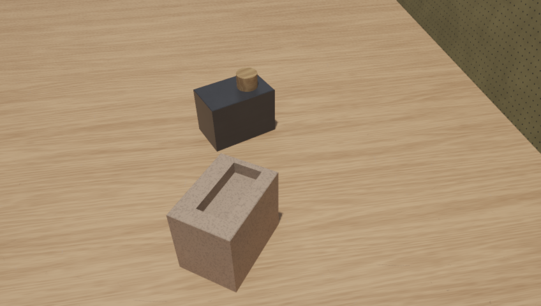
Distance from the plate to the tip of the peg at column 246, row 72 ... 1.3 centimeters
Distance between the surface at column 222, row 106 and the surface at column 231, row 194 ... 10.2 centimeters
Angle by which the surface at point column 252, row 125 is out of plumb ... 0 degrees
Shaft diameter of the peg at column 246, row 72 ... 1.9 centimeters
